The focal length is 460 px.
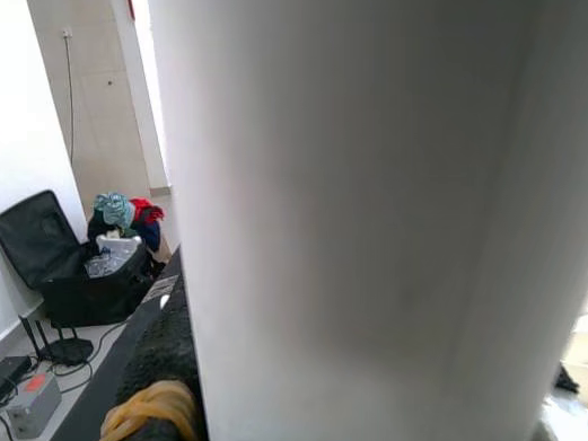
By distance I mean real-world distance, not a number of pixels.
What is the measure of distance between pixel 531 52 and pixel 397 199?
0.016 metres

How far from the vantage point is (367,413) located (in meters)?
0.055

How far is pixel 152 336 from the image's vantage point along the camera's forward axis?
0.254 ft

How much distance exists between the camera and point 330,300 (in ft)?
0.154

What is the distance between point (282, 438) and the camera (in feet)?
0.195

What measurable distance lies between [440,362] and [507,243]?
0.016 meters

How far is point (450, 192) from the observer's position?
0.042 m

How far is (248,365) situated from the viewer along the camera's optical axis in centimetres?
5.6

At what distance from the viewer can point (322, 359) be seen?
0.052 meters

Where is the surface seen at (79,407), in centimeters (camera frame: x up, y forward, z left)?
(-17.5, 42.2, 20.0)

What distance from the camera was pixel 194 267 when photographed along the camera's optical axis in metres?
0.057

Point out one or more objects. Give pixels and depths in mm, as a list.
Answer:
- leg (369, 197): 41 mm

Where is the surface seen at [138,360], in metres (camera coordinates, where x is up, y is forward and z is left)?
(-0.022, 0.072, 0.025)
